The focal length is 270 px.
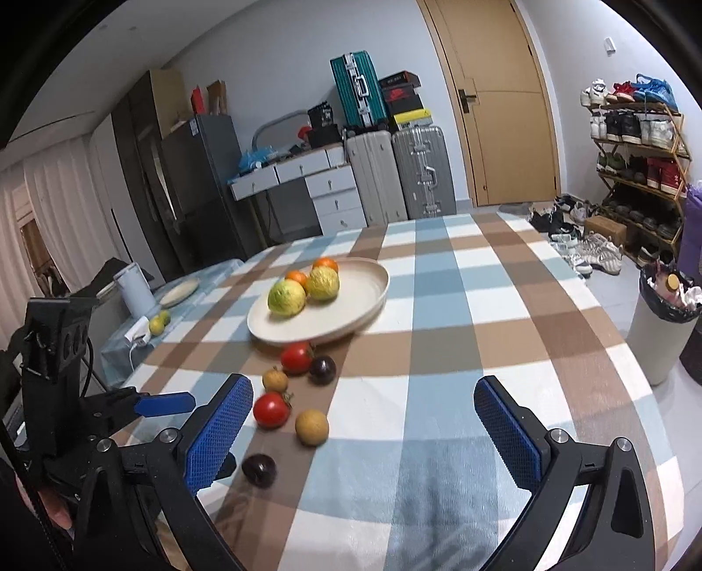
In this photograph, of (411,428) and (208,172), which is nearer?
(411,428)

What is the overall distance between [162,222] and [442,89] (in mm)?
2895

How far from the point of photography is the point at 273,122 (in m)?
1.87

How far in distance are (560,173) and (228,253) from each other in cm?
315.0

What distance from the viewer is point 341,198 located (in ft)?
5.94

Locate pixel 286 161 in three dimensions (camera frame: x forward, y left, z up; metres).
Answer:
(1.686, 0.555, 1.022)

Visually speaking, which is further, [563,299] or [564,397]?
[563,299]

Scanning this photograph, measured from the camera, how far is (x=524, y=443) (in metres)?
0.06

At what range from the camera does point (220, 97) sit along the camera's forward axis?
1.70m

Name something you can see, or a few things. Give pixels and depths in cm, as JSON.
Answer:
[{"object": "plum", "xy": [260, 470], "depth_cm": 15.4}]

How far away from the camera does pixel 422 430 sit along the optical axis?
0.18 meters

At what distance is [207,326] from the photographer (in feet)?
1.35

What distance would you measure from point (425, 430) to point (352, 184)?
5.965 ft

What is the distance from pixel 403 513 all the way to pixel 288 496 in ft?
0.27

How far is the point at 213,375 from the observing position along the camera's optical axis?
0.956ft

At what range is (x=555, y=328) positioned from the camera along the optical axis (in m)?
0.22

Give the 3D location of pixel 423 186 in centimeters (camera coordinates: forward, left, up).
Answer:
(166.1, -40.2, 78.5)

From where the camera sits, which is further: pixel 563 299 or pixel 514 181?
pixel 514 181
